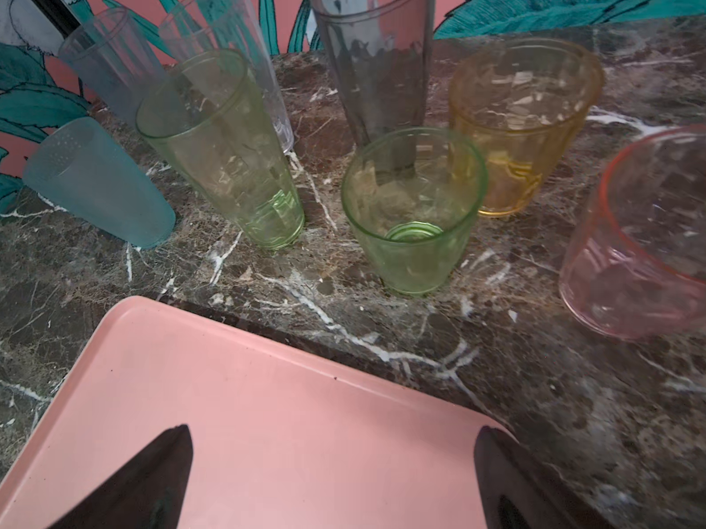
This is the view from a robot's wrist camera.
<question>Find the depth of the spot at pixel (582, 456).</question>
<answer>181 millimeters</answer>
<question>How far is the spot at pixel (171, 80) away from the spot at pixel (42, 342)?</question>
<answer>314 millimeters</answer>
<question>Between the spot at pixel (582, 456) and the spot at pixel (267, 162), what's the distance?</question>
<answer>268 millimeters</answer>
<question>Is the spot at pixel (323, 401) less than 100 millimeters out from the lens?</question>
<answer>no</answer>
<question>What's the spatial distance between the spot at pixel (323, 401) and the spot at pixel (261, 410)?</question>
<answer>50 millimeters</answer>
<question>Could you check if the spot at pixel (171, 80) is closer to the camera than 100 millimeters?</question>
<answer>no</answer>
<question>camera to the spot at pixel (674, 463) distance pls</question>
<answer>173 millimeters</answer>
